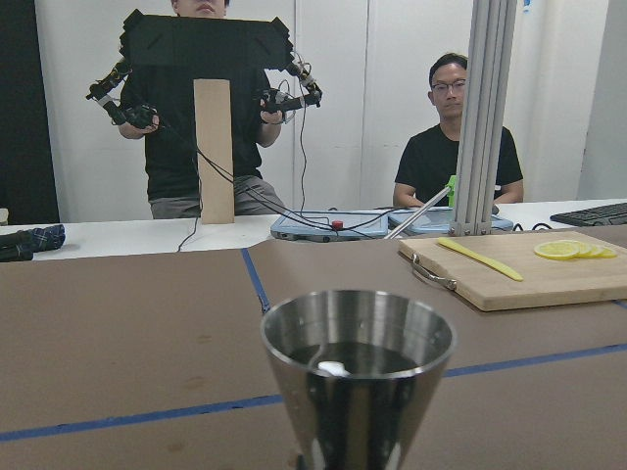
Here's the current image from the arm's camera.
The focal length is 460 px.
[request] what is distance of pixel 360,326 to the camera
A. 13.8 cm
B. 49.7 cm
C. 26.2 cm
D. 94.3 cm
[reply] A. 13.8 cm
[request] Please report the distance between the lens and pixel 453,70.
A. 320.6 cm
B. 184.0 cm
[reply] B. 184.0 cm
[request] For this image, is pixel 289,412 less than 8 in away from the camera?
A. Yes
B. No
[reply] A. Yes
